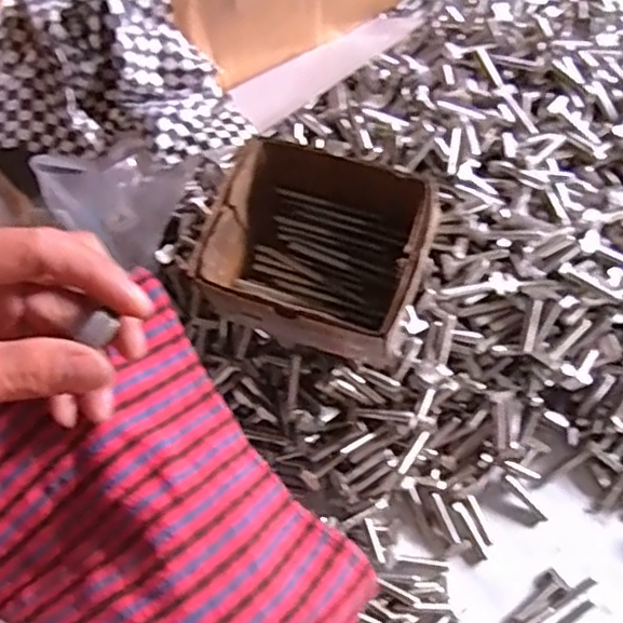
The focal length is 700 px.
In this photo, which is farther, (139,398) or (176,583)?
(139,398)

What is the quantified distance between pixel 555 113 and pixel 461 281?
7.20 inches

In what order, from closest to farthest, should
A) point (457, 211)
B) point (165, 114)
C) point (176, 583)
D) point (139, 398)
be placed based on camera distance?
point (176, 583), point (139, 398), point (165, 114), point (457, 211)

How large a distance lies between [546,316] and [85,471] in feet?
1.348

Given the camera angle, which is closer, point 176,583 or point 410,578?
point 176,583

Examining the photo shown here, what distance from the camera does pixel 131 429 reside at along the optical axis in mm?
286

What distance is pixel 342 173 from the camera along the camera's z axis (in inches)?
21.80

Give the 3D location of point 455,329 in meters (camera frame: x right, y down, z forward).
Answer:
(0.119, 0.015, 0.580)

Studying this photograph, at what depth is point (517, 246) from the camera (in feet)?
1.921

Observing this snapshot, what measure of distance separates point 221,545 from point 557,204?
0.461m

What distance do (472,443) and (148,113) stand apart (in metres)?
0.384

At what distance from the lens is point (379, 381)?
57.1cm

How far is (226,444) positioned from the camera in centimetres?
31.1

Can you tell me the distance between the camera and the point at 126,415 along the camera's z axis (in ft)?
0.953

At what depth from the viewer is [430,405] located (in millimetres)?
591

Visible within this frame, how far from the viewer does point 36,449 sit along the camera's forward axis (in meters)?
0.282

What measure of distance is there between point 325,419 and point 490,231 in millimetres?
212

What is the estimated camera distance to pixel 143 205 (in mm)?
654

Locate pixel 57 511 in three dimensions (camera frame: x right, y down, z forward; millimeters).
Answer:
(-105, 83, 287)

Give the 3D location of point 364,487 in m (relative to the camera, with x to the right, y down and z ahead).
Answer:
(0.045, 0.149, 0.590)

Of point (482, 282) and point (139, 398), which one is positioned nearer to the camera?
point (139, 398)

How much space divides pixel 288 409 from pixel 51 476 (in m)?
0.318

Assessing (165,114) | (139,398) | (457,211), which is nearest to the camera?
(139,398)
